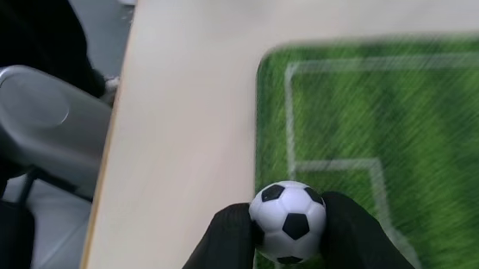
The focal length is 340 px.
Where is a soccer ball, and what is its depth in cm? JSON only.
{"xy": [288, 222], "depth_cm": 8.4}
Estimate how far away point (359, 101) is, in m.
0.134
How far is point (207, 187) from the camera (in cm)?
12.5
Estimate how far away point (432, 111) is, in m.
0.132
